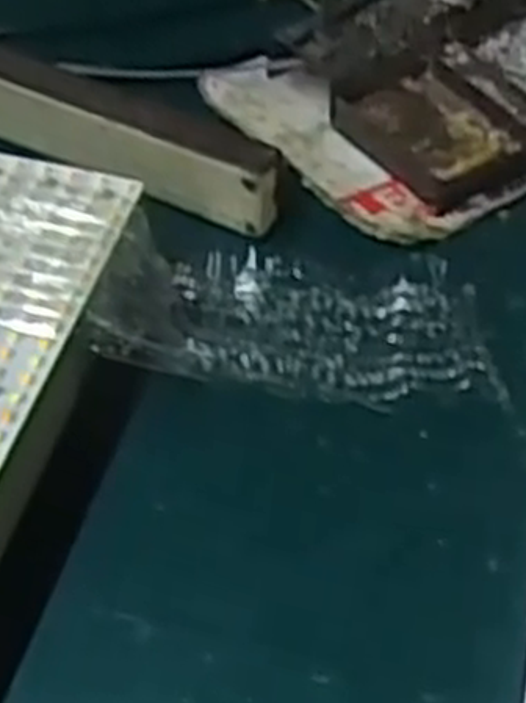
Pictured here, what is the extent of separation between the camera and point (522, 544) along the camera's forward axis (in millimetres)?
335

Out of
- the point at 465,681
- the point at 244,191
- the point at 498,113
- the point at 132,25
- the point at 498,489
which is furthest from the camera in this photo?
the point at 132,25

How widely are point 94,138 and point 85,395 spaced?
0.430 ft

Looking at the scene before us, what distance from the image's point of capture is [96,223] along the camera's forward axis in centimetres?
36.9

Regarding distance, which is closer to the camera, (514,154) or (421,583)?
(421,583)

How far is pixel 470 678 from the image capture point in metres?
0.308

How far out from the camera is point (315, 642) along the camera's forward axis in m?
0.315

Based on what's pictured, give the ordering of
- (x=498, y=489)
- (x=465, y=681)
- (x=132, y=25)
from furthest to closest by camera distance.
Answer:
(x=132, y=25) > (x=498, y=489) > (x=465, y=681)

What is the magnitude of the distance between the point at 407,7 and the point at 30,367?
233 millimetres

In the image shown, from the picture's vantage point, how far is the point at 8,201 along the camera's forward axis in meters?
0.375

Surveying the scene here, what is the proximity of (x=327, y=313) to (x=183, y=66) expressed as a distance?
0.150m

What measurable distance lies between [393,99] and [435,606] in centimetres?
21.0

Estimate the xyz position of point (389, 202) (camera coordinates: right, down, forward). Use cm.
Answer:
(4.4, -5.1, 43.4)

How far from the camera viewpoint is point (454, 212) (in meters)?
0.431

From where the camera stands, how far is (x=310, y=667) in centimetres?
31.0

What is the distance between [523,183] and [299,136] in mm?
83

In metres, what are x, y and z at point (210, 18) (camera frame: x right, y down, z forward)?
(-0.021, -0.135, 0.516)

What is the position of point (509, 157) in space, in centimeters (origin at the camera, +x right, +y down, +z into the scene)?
(8.7, -6.8, 44.2)

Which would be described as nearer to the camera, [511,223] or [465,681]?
[465,681]

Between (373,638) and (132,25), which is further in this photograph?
(132,25)

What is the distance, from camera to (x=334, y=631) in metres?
0.317

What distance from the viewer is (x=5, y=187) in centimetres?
38.0
